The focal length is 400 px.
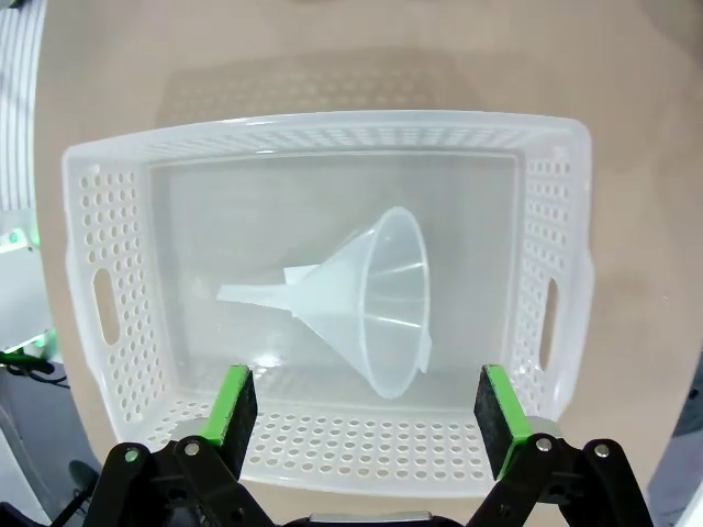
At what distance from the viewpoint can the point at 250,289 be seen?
27.5 centimetres

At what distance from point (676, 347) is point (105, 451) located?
56.2 cm

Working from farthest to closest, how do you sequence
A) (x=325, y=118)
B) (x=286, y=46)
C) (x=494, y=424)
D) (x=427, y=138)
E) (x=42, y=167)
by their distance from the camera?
1. (x=42, y=167)
2. (x=286, y=46)
3. (x=427, y=138)
4. (x=325, y=118)
5. (x=494, y=424)

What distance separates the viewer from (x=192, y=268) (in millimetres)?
277

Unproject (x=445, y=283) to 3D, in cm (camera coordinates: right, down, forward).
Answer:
(6.0, 1.0, 25.7)

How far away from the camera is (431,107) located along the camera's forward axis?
23.1cm

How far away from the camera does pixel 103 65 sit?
0.809 ft

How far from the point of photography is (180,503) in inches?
3.39

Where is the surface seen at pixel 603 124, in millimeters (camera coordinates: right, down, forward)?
(167, -96, 217)

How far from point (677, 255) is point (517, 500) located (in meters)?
0.267

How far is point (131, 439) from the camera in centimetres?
23.8

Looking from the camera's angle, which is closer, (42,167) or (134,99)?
(134,99)

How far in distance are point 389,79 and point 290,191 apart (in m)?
0.096

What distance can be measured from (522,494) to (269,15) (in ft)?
0.935

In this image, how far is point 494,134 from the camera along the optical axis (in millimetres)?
183

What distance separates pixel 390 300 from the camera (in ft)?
0.868

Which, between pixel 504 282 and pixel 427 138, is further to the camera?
pixel 504 282

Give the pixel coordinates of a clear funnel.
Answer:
(374, 298)
